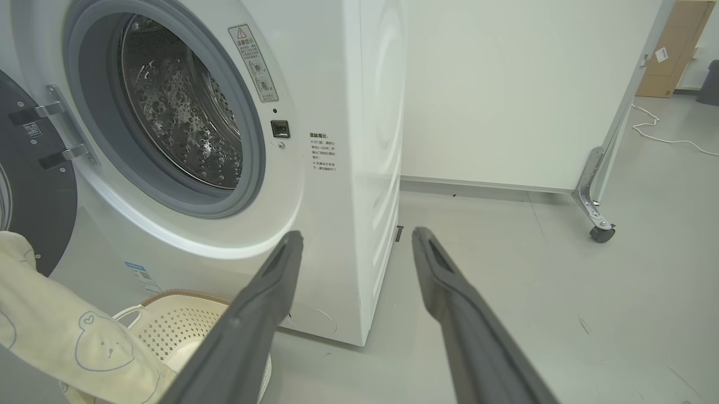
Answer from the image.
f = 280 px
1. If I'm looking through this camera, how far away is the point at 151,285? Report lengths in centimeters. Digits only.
66.5
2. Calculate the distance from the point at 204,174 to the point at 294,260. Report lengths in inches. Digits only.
19.3
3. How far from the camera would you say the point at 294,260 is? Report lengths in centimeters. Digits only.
9.6
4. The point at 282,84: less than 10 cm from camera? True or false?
False.
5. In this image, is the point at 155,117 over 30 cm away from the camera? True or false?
True.
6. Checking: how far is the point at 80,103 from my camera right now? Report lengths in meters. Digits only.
0.406
